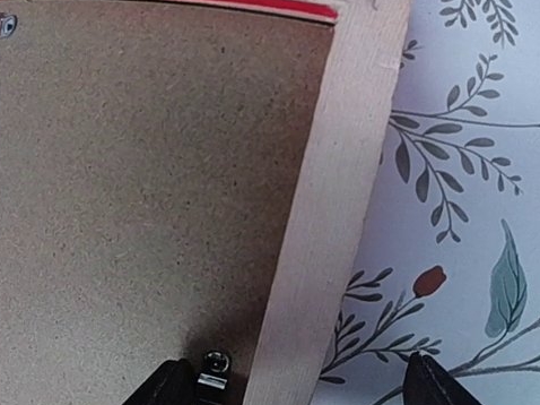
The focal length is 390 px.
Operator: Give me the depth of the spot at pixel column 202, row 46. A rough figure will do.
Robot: Approximately 10 centimetres.
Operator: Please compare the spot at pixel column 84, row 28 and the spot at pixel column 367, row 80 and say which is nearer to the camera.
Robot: I'd say the spot at pixel column 367, row 80.
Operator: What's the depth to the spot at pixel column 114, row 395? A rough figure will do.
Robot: Approximately 11 centimetres.
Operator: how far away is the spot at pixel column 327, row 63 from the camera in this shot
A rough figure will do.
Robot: Looks like 8 centimetres.
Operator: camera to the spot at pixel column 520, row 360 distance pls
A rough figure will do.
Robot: The spot at pixel column 520, row 360 sits about 9 centimetres away.
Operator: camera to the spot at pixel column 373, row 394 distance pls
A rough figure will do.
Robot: Maybe 10 centimetres.
